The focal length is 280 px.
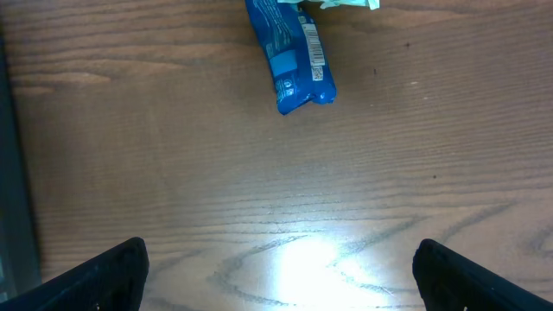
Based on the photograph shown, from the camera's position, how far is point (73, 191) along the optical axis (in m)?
0.283

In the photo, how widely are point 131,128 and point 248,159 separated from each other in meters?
0.120

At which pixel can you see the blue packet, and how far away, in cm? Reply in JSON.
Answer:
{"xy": [289, 56], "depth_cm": 23.2}

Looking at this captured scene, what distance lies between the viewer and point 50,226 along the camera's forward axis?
287mm

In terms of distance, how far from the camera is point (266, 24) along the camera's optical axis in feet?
0.778

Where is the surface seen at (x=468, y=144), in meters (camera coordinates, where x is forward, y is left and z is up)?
(0.264, -0.181, 0.011)

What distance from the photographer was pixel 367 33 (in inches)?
10.34

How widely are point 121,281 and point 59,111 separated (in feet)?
0.893

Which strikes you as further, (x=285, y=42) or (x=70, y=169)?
(x=70, y=169)

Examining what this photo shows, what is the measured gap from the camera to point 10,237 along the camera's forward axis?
262 mm

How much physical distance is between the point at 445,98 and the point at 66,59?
0.370 m

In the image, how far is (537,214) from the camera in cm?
26.6

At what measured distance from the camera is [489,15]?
257mm

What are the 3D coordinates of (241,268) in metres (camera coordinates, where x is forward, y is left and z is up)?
(0.282, 0.037, -0.113)

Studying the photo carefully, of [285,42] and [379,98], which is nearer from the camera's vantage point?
[285,42]

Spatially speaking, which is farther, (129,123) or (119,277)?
(129,123)

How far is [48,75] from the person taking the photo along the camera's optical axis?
10.88 inches

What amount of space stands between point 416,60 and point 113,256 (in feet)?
0.918
